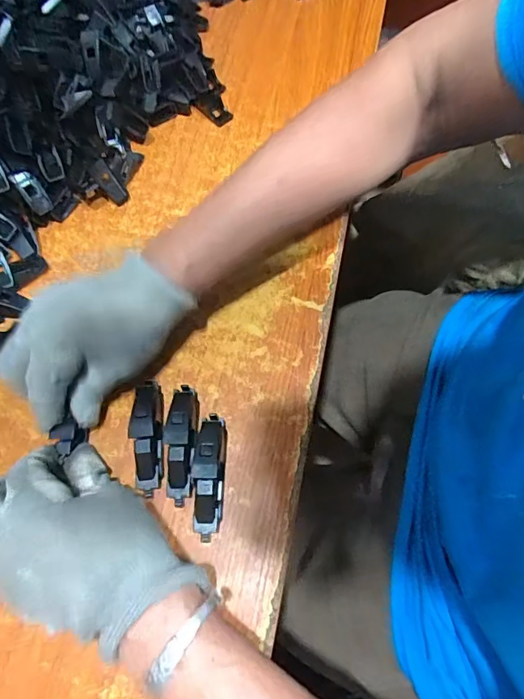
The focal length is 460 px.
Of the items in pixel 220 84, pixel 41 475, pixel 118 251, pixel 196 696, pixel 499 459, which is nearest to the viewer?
pixel 196 696

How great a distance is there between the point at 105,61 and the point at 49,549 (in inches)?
16.46

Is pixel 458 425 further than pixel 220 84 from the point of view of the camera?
No

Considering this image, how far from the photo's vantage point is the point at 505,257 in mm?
515

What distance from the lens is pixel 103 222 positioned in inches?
16.23

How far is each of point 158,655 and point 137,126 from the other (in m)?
0.423

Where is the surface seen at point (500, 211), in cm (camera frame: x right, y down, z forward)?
(23.5, -13.6, 45.1)

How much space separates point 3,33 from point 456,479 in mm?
516

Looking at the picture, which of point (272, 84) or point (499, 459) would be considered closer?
point (499, 459)

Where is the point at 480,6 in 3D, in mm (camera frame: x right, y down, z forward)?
(125, -195, 261)

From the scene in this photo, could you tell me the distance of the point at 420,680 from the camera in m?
0.350

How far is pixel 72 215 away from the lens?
1.368ft

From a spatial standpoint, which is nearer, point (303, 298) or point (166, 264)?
point (166, 264)

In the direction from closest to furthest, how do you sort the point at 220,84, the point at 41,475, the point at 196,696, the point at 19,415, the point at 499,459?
the point at 196,696 < the point at 41,475 < the point at 499,459 < the point at 19,415 < the point at 220,84

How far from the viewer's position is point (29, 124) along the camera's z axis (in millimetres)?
394

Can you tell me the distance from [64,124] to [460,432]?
0.433 meters

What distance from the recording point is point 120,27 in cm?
44.3

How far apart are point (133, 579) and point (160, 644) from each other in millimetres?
35

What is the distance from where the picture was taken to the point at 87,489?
0.288 meters

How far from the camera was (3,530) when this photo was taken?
0.842ft

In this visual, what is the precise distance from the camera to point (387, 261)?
570 millimetres

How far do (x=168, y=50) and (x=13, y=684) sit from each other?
527 mm

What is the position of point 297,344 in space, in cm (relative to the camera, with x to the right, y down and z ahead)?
(2.8, -0.4, 35.4)
